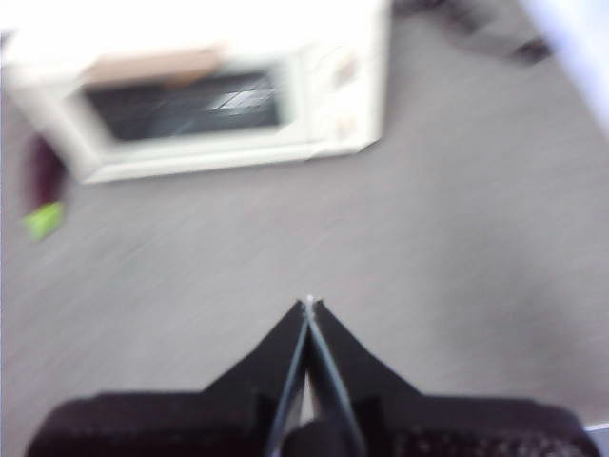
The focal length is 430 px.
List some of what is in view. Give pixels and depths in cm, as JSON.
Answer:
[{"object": "oven", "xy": [220, 106], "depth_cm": 46.8}, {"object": "eggplant", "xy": [43, 186], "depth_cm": 53.8}]

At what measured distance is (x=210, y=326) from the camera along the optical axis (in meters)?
0.458

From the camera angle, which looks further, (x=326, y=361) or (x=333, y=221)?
(x=333, y=221)

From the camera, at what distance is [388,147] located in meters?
0.574

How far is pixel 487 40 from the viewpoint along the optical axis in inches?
26.42

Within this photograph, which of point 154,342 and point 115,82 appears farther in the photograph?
point 154,342

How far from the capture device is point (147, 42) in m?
0.396

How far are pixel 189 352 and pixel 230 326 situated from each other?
0.048m

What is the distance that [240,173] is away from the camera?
1.859 ft

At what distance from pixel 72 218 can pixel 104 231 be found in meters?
0.051

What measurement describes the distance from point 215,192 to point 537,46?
512mm

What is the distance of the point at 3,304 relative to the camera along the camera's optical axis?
0.488 metres

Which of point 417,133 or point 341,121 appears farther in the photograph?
point 417,133

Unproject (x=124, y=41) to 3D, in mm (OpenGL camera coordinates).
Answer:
(-173, 171, -397)

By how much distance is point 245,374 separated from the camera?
0.282ft

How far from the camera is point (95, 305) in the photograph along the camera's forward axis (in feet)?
1.577

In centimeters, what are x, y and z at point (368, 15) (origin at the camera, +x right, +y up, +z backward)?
(5.1, 19.1, -38.9)

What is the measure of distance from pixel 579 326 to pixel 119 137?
0.529 metres
